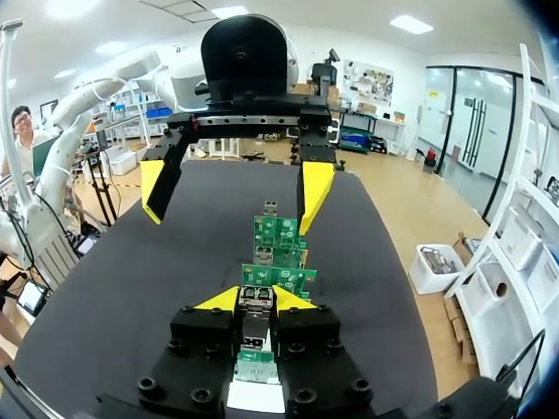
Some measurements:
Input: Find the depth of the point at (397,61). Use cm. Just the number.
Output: 300.0
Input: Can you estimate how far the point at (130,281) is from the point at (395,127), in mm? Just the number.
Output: 4712
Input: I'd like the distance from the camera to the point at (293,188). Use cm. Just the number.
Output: 62.1
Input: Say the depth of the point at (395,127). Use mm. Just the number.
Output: 3713
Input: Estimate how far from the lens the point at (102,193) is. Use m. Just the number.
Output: 1.829
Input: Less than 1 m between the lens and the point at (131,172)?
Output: no
